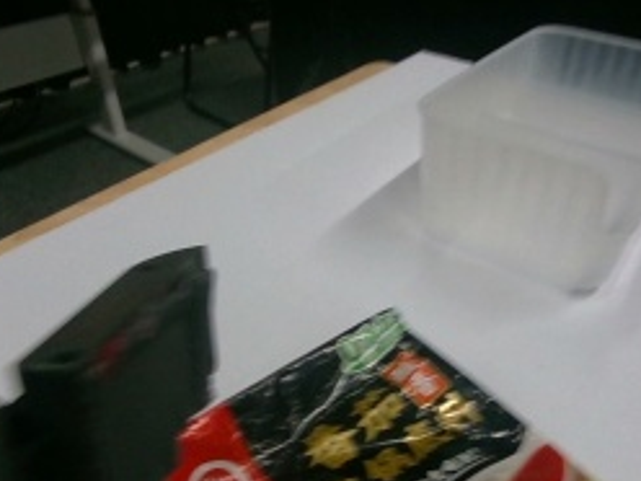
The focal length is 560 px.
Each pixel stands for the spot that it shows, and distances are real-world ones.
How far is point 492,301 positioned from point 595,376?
7.5 centimetres

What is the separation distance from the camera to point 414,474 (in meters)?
0.22

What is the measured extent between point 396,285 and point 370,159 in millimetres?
163

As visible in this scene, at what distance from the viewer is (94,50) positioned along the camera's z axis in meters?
1.73

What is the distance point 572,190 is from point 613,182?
0.87 inches

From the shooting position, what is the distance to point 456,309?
13.00 inches

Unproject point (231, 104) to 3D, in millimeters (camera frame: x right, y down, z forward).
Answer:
(-326, -505, 2168)

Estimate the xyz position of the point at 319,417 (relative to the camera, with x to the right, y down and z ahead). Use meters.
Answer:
(0.000, 0.079, 0.248)

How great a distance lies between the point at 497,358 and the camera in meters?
0.30

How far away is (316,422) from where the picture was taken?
247mm

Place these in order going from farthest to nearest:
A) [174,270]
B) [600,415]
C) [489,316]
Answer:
[489,316], [600,415], [174,270]

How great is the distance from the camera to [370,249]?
379 mm

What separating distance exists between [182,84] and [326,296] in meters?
2.15

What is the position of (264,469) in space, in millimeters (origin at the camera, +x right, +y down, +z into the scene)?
(-23, 95, 233)

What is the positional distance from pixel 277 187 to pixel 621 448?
0.30m

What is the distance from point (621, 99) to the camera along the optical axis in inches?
17.78

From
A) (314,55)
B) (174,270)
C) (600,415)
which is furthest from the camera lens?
(314,55)

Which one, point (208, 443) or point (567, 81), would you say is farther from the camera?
point (567, 81)

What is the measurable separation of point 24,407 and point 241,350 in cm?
25.1

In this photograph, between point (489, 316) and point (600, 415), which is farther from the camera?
point (489, 316)

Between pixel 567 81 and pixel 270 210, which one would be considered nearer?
pixel 270 210

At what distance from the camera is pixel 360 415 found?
0.25m

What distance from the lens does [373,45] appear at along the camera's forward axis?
1.61 metres
